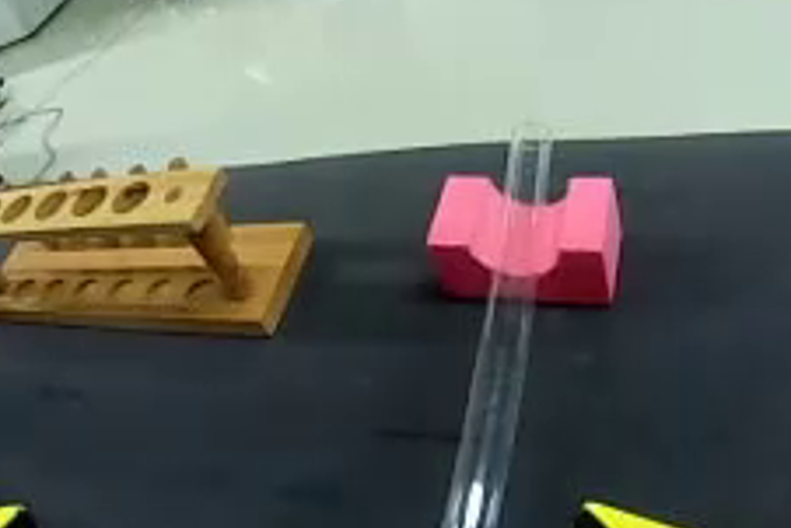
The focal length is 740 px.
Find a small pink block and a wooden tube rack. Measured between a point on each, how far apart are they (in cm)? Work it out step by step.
Small pink block: at (568, 239), depth: about 29.3 cm
Wooden tube rack: at (78, 264), depth: about 45.4 cm
Offset in the image plane: about 25.7 cm
Depth offset = 45.4 - 29.3 = 16.1 cm
Total distance = sqrt(offset in the image plane^2 + depth offset^2) = sqrt(25.7^2 + 16.1^2) = 30.3 cm
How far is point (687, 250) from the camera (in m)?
0.311
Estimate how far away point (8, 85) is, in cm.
322.8
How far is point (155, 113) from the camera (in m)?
2.387
